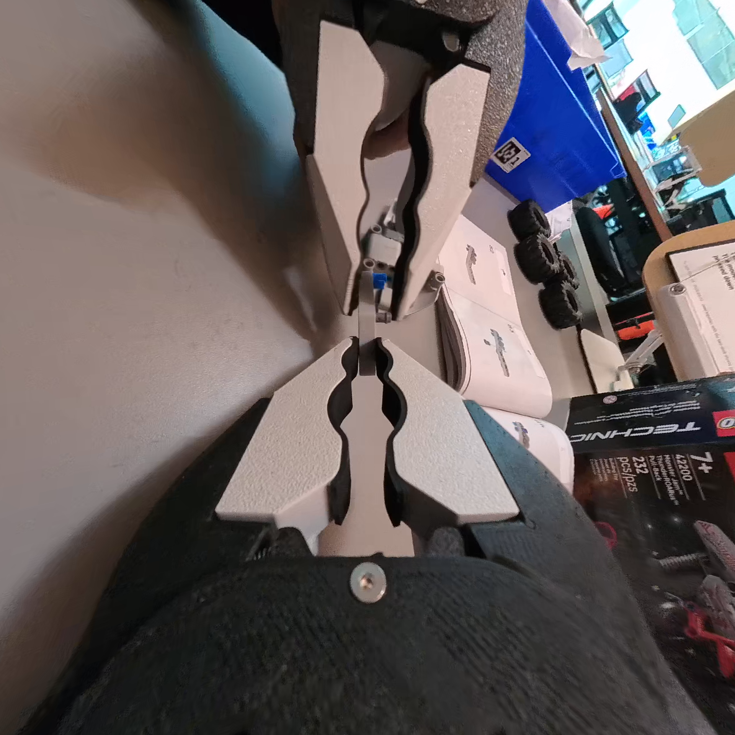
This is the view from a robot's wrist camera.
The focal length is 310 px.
[request] Say how far the thin grey beam at (366,330) is from the assembly at (381,250). (in cm)
[reply] approx. 8.1cm
[request] distance from camera to the assembly at (381,250) in cm?
[reply] approx. 19.8cm
[request] Let me know the depth of the thin grey beam at (366,330). (in cm)
[reply] approx. 14.1cm
[request] need distance the surface at (557,461) to the surface at (170,1)
(in cm)
[reply] approx. 38.1cm
